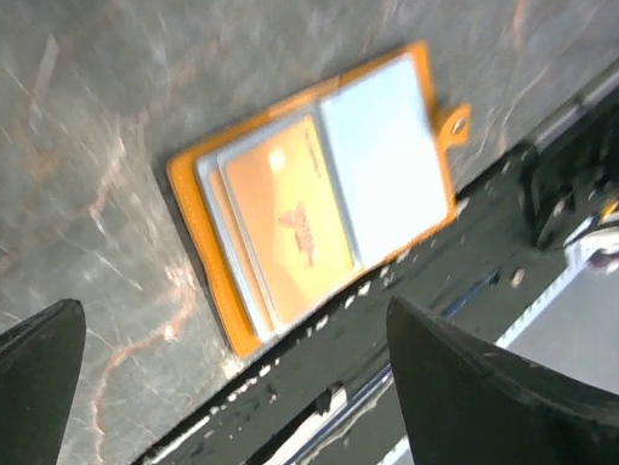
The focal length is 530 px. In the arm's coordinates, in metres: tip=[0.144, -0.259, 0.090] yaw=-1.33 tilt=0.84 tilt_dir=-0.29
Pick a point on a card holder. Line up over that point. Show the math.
Card holder: pixel (322, 196)
Going straight down, the gripper lands at: (133, 254)
Error right in the picture ≈ 0.093 m
Error up in the picture ≈ 0.021 m
Picture right, in the arm's axes = (cos(yaw), sin(yaw)) = (cos(-1.33), sin(-1.33)) = (0.238, -0.971)
Picture up, in the arm's axes = (-sin(yaw), cos(yaw)) = (0.971, 0.238)
Move = error right × picture right + error up × picture up = 0.093 × (0.238, -0.971) + 0.021 × (0.971, 0.238) = (0.043, -0.085) m
New position = tip + move = (0.144, -0.259) + (0.043, -0.085) = (0.187, -0.344) m
Length of the move = √(0.043² + (-0.085)²) = 0.095 m
Lined up already (within 0.02 m)? 0.095 ≥ 0.02, so no
